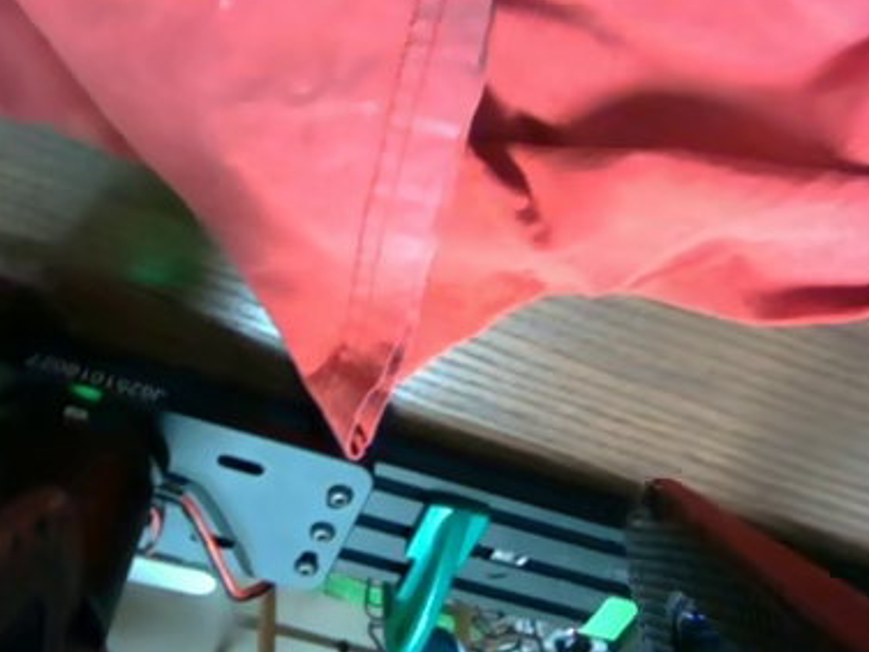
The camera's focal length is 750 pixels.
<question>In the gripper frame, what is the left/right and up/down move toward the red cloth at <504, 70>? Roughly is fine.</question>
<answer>You'd move 4cm right and 3cm up.</answer>
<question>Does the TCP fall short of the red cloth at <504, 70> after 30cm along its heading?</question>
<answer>no</answer>
